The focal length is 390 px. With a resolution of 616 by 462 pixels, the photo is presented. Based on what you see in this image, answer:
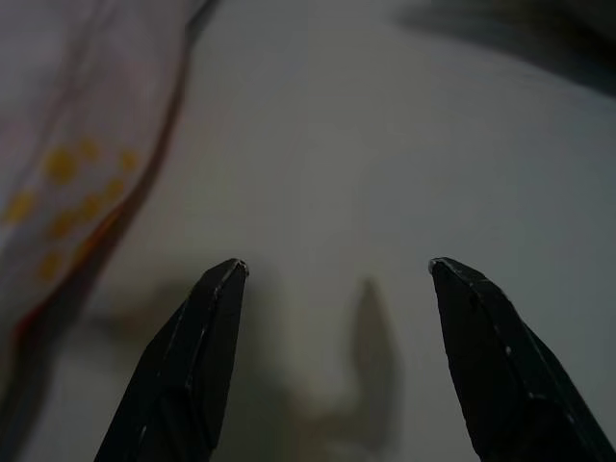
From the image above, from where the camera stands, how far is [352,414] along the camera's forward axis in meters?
0.136

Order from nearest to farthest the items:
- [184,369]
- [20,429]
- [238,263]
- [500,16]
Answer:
1. [184,369]
2. [238,263]
3. [20,429]
4. [500,16]

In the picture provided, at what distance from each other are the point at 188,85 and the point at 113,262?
9.8 cm

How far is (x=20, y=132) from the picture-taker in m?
0.104

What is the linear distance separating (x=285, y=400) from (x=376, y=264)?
6.2cm

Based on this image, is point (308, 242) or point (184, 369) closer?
point (184, 369)

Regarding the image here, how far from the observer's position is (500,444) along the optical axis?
0.074m

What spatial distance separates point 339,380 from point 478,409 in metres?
0.068

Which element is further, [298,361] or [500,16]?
[500,16]

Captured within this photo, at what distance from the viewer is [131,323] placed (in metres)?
0.148

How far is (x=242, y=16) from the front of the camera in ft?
0.741

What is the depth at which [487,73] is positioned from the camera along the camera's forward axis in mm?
215

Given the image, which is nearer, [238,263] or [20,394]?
[238,263]

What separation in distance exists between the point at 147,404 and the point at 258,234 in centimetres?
10.5

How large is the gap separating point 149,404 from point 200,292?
0.027 meters

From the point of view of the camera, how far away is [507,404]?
7.1cm

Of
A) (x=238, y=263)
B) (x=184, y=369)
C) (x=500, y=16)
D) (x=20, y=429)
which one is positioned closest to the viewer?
(x=184, y=369)

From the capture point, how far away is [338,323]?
15.0cm

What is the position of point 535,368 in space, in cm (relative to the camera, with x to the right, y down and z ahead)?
(4.0, 2.4, 7.0)

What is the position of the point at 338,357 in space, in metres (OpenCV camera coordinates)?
(0.010, 0.046, 0.145)

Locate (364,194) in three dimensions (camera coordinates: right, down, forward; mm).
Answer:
(23, -17, 175)

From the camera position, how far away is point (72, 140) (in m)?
0.117

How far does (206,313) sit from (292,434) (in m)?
0.076
